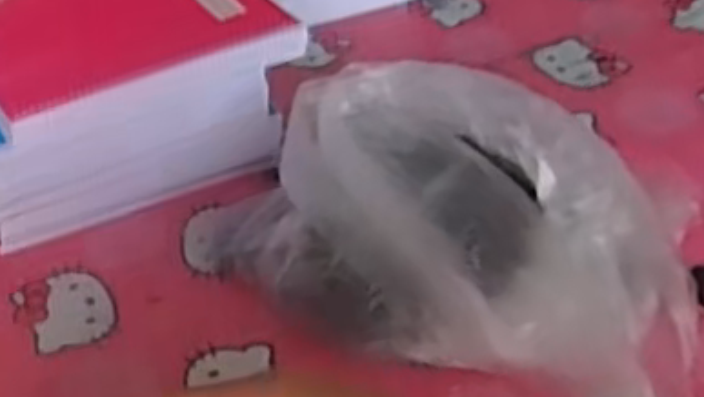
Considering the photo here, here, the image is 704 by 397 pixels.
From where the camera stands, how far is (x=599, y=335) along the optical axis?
0.755 meters

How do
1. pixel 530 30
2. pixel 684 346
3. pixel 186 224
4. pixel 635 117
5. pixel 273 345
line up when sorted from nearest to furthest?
1. pixel 684 346
2. pixel 273 345
3. pixel 186 224
4. pixel 635 117
5. pixel 530 30

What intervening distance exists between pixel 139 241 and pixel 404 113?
238mm

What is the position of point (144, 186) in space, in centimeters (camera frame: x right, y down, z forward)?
(-17.2, -0.9, 90.1)

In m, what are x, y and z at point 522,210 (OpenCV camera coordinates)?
(0.117, 0.007, 0.801)

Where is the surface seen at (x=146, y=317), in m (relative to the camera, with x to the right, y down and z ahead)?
(-0.156, 0.091, 0.831)

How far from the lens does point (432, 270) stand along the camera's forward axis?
2.478ft

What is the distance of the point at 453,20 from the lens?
1181 mm

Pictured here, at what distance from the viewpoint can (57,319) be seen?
32.23 inches

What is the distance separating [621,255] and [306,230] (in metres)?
0.216

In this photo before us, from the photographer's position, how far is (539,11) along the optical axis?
120.6 centimetres

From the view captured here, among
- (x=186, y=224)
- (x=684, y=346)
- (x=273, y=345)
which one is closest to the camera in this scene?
(x=684, y=346)

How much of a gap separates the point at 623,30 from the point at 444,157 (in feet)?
1.463

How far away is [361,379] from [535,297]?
5.17 inches

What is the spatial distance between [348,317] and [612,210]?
202mm

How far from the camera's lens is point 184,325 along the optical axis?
828 millimetres

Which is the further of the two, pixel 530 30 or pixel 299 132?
pixel 530 30

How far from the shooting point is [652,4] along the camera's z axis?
1.230m

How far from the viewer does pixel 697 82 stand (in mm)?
1114

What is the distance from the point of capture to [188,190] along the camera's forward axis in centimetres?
93.2

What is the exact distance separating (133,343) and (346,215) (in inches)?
7.24

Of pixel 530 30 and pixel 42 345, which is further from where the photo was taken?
pixel 530 30

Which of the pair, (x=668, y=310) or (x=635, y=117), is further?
(x=635, y=117)
